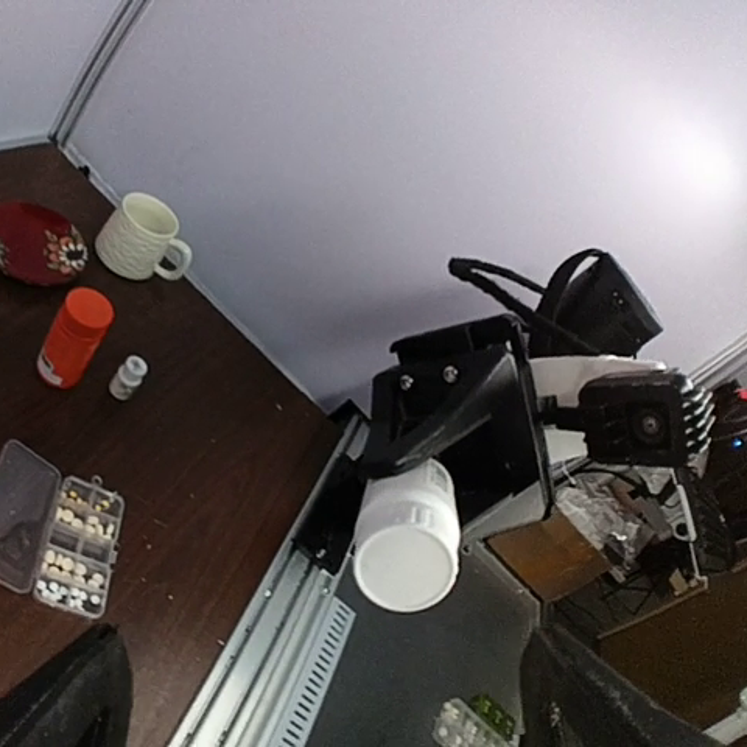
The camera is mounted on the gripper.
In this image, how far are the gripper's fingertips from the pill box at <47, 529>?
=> 411 millimeters
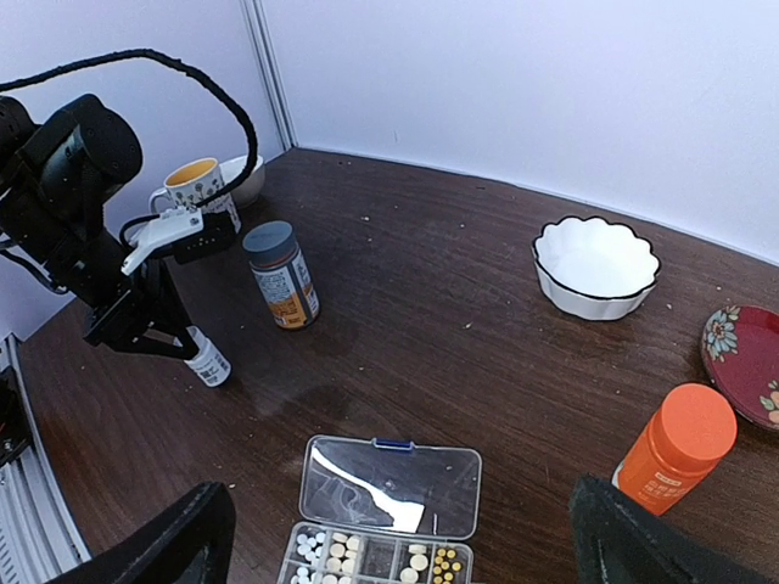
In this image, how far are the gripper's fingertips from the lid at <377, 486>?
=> 204 millimeters
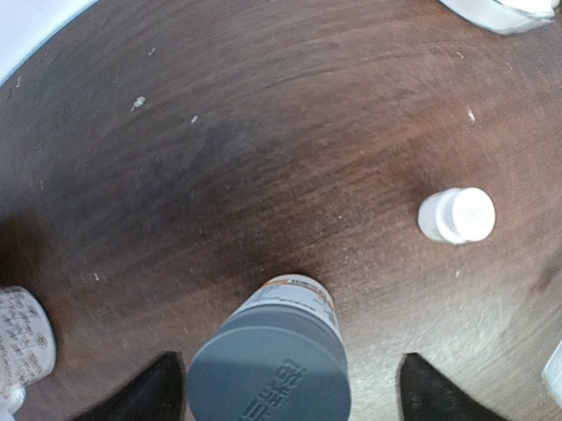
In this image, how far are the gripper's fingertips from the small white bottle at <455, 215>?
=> 104 millimeters
